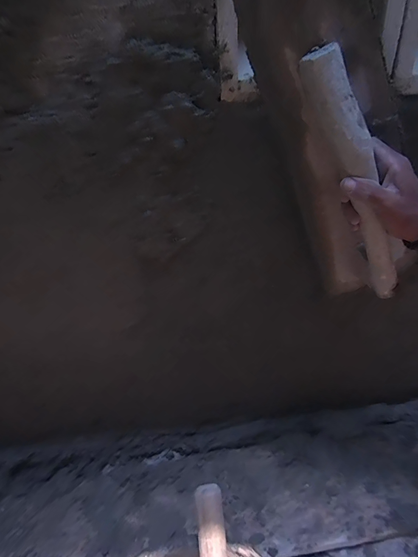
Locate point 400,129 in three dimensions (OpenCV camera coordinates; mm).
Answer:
(228, -178, 374)

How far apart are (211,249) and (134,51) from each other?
0.823 ft

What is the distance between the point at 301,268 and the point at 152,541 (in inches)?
19.37

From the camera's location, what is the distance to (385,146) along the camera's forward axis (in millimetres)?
349

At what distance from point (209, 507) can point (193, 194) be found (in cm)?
38.3

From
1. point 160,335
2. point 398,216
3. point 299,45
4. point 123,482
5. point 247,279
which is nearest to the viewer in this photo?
point 299,45

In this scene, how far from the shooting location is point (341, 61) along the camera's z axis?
1.013 feet

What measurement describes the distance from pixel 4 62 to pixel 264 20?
0.882 feet

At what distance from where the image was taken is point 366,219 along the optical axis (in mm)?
383

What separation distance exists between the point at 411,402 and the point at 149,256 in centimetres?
63.7

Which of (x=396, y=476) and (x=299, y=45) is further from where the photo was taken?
(x=396, y=476)

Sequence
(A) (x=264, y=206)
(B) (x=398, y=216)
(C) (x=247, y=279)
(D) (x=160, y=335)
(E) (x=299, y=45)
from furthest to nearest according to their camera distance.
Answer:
(D) (x=160, y=335)
(C) (x=247, y=279)
(A) (x=264, y=206)
(B) (x=398, y=216)
(E) (x=299, y=45)

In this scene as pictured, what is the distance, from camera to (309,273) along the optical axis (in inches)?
19.95

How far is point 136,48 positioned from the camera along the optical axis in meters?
0.347

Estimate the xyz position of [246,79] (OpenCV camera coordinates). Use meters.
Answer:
(0.043, -0.221, 0.358)

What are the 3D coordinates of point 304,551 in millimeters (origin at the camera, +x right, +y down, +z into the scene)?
(149, 420, 524)

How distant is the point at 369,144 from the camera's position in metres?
0.329

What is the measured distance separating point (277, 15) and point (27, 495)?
0.813m

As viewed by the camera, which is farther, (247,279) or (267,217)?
(247,279)

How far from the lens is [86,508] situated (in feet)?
2.005

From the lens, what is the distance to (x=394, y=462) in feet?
1.986

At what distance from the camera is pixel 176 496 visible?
1.998 feet

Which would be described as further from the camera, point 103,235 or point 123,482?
point 123,482
